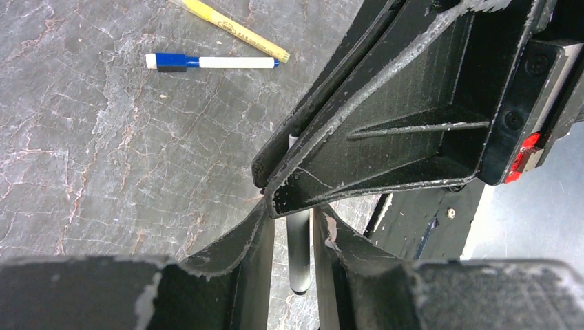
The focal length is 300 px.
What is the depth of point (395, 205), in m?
0.314
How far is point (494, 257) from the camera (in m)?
0.351
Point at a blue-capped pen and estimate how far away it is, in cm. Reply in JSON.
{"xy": [169, 62], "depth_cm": 24.3}
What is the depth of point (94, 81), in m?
0.233
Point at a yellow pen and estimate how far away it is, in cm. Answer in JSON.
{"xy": [228, 25], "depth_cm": 27.0}
